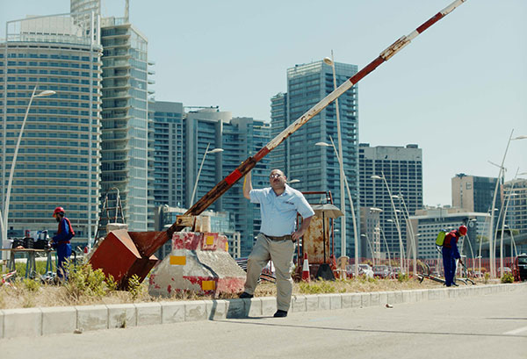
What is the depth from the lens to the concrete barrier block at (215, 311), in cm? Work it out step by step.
Opposite edges: (206, 307), (227, 307)
Physical span parallel to the image plane ≈ 25.9 cm
Apparent span = 227 - 206 = 21 px
Focal length ≈ 770 px
Depth = focal length · physical span / apparent span = 770 · 25.9 / 21 = 949.7 cm
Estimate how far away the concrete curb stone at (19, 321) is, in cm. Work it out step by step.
Opposite edges: (2, 323), (41, 323)
Physical span parallel to the image plane ≈ 35.4 cm
Apparent span = 41 - 2 = 39 px
Depth = focal length · physical span / apparent span = 770 · 35.4 / 39 = 698.9 cm
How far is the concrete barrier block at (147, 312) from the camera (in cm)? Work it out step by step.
Opposite edges: (137, 314), (161, 314)
Physical span parallel to the image plane ≈ 27.2 cm
Apparent span = 161 - 137 = 24 px
Depth = focal length · physical span / apparent span = 770 · 27.2 / 24 = 872.7 cm
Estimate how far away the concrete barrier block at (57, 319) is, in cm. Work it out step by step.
Opposite edges: (41, 320), (76, 320)
Physical span parallel to the image plane ≈ 33.8 cm
Apparent span = 76 - 41 = 35 px
Depth = focal length · physical span / apparent span = 770 · 33.8 / 35 = 743.6 cm
